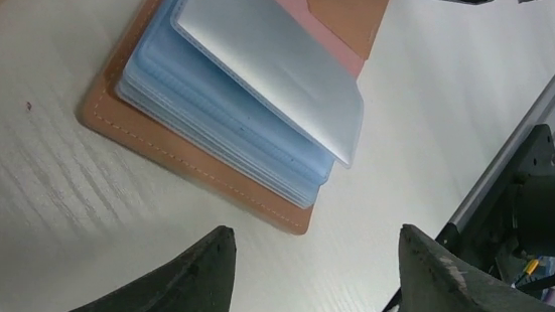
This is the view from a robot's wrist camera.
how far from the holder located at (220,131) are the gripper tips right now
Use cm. 5.6 centimeters.
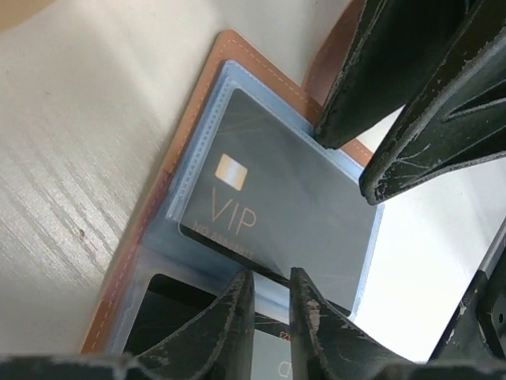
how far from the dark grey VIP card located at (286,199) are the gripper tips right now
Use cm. 3.0 centimeters.
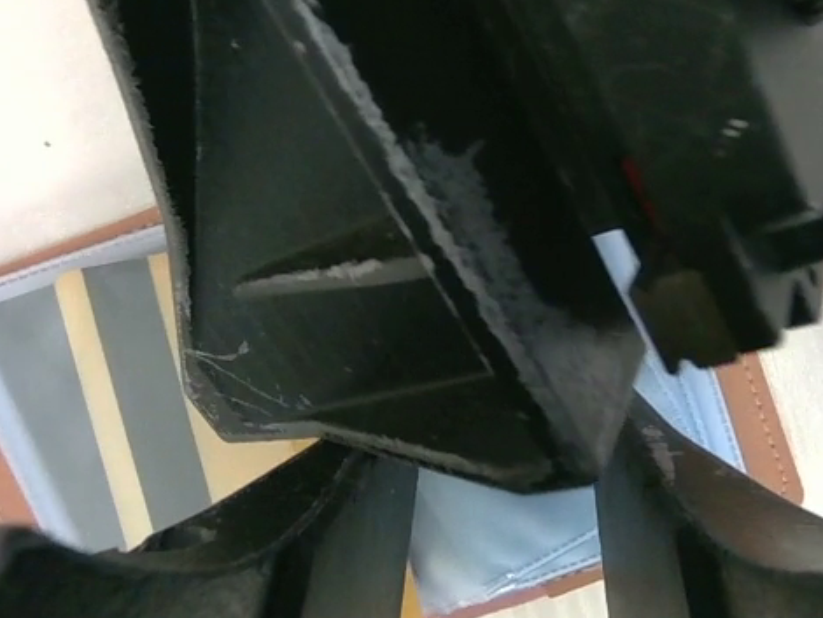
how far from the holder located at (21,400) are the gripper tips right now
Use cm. 9.5 centimeters.
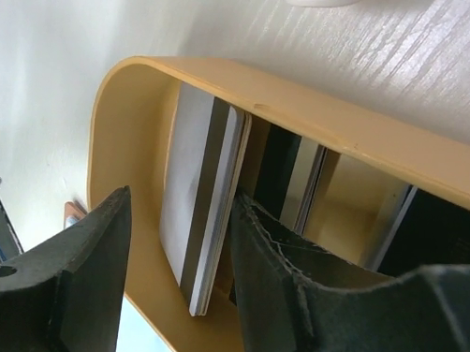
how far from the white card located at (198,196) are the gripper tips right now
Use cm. 0.8 centimeters.
